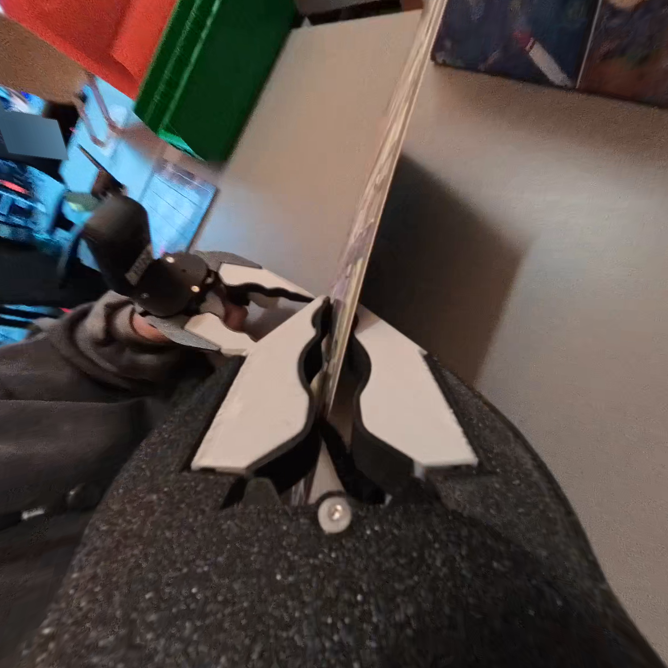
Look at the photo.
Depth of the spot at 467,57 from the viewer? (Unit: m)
Approximately 0.258m.

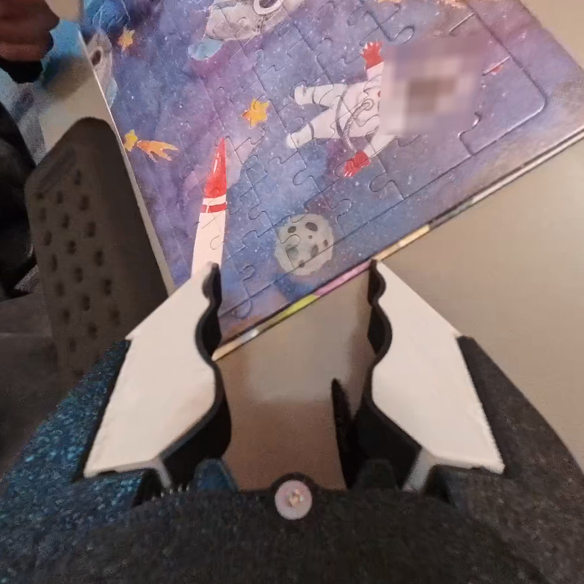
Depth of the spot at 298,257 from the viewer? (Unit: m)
Approximately 0.171m.

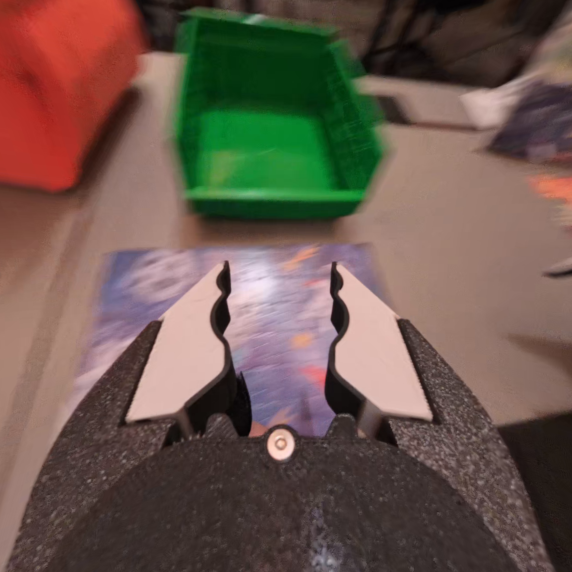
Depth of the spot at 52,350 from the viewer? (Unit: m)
Approximately 0.210m.

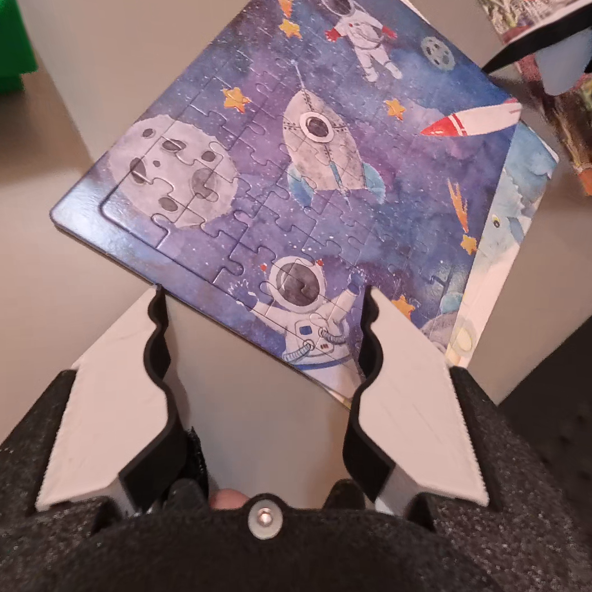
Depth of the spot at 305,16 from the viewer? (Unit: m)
Approximately 0.234m.

